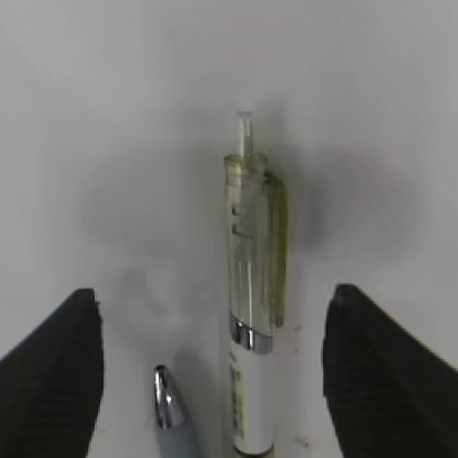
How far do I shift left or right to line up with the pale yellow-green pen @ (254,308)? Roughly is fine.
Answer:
1 cm to the right to line up with the pale yellow-green pen @ (254,308).
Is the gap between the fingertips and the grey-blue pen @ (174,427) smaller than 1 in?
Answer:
No.
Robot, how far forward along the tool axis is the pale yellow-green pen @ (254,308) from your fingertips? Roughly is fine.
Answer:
Close to 2 cm.
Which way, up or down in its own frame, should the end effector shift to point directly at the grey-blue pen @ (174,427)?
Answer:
In the tool frame, pointing straight at the grey-blue pen @ (174,427) requires the gripper to move down.
